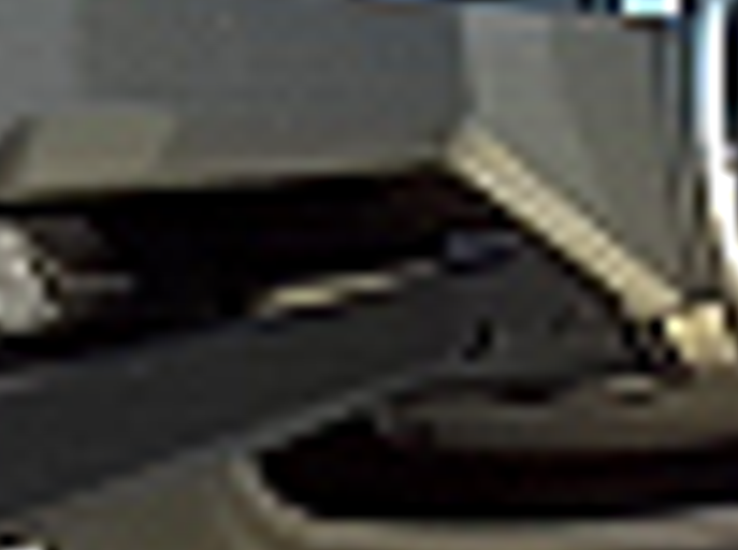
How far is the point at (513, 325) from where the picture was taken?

around 297 mm

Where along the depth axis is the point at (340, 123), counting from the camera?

around 223 mm

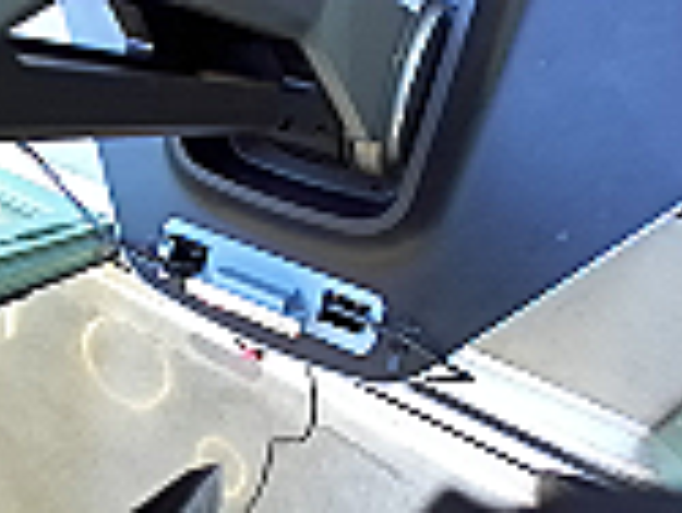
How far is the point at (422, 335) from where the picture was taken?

around 400 mm

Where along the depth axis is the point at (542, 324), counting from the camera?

around 653 mm

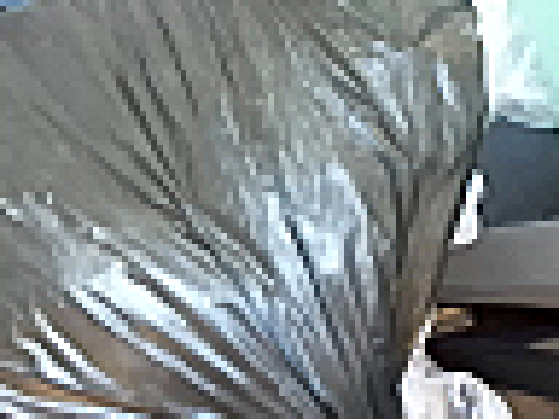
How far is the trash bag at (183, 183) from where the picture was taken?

around 128 mm

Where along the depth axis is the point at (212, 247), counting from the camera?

around 122 mm

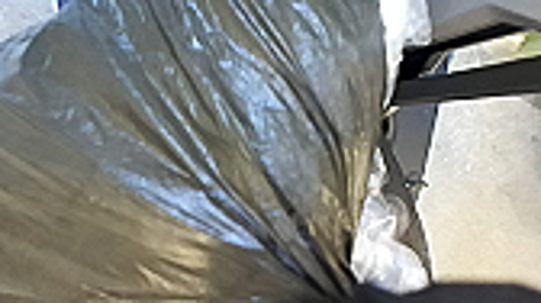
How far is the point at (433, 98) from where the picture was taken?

around 234 mm

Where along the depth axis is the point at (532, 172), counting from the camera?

around 1179 mm

